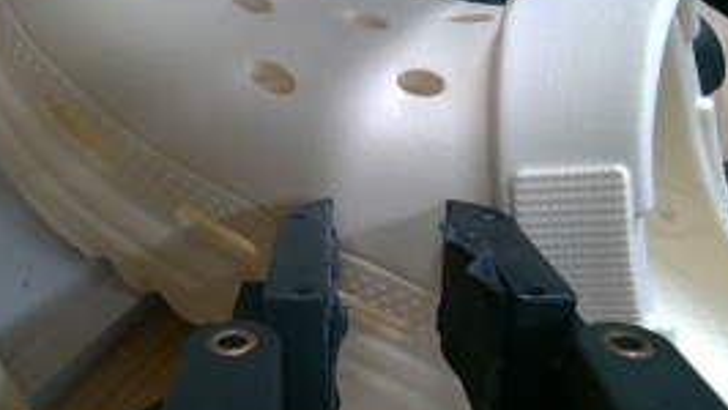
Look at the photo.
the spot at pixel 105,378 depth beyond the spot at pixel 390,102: 27 millimeters
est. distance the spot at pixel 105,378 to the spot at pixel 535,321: 111 millimeters
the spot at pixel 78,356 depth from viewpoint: 135 millimeters
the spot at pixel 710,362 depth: 146 millimeters
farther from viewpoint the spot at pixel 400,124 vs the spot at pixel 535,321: the spot at pixel 400,124
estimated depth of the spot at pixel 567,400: 77 millimeters
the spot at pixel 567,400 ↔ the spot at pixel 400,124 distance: 57 millimeters
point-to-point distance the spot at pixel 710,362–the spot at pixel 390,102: 103 millimeters
